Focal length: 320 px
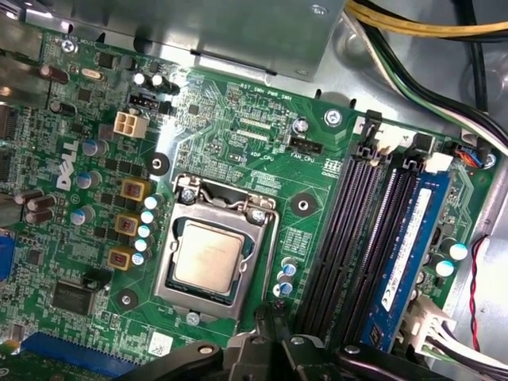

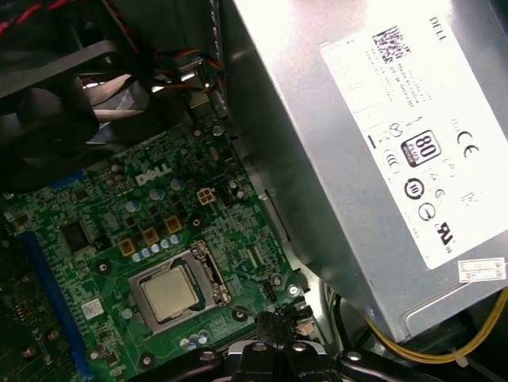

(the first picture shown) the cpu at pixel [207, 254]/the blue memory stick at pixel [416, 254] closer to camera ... The blue memory stick.
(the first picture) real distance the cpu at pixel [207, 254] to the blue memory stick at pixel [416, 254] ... 93 millimetres.
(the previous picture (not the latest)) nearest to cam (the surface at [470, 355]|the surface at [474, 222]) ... The surface at [470, 355].
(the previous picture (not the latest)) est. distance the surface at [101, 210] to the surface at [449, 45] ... 191 millimetres.
